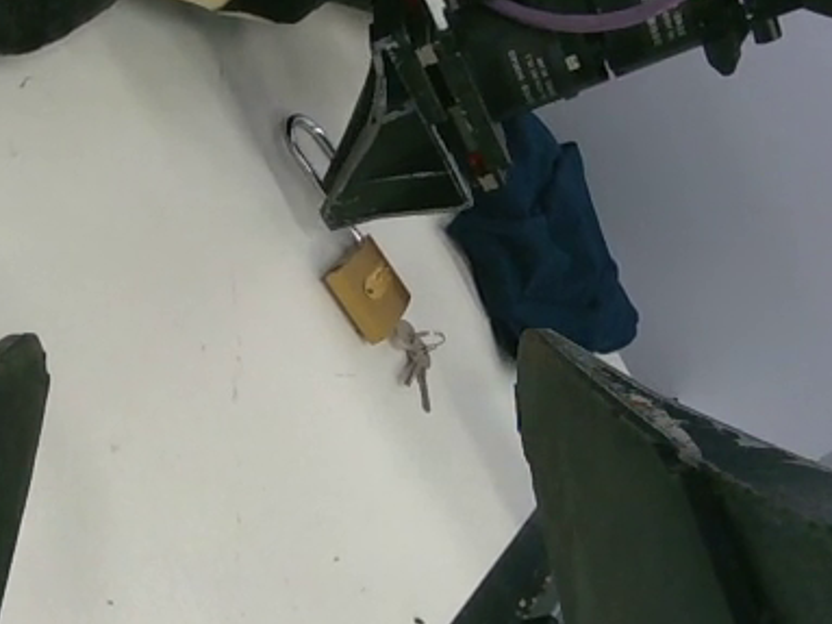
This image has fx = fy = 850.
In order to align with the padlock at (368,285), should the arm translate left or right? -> right
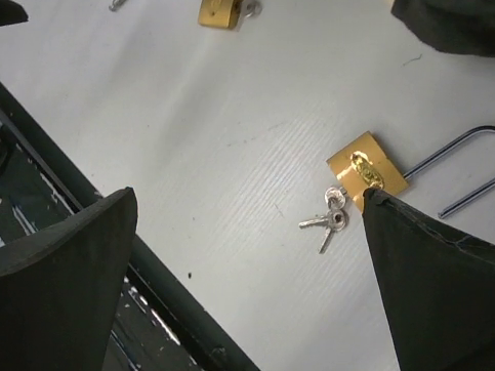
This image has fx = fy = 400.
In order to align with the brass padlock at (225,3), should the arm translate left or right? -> left
